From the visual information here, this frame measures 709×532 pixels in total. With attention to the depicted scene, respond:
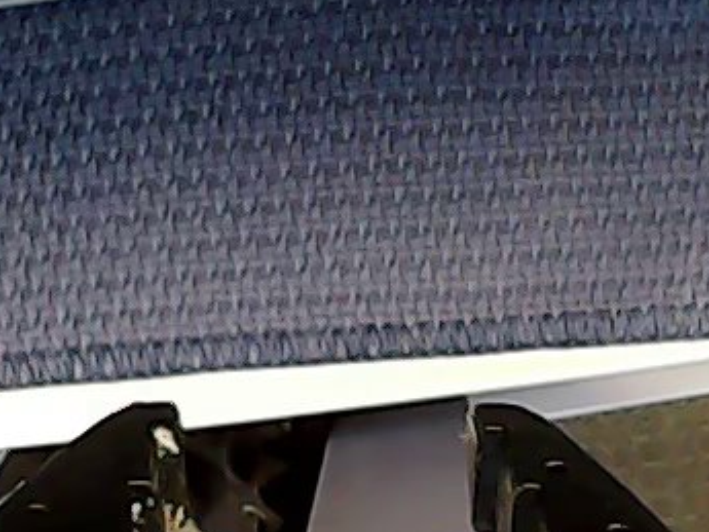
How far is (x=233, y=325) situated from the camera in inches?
12.00

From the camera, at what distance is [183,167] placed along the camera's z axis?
0.298m

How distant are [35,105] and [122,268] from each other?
0.041m

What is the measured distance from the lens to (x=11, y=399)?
316 mm

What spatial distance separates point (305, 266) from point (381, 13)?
58 millimetres

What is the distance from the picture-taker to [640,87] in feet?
0.967

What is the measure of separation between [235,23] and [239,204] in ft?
0.131

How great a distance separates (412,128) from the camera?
0.971 feet

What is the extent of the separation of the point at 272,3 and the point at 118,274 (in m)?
0.070

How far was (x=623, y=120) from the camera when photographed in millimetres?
296

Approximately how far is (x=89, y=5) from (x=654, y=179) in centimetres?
13.1

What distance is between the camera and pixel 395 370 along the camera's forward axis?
12.34 inches

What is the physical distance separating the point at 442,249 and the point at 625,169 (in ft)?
0.145

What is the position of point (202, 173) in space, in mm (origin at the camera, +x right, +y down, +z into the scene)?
(-34, -20, 298)

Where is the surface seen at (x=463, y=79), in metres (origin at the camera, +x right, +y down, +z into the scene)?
(0.024, -0.041, 0.294)

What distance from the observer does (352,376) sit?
12.36 inches

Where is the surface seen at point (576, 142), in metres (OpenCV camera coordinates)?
(0.049, -0.027, 0.297)

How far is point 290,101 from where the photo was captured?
0.969 feet
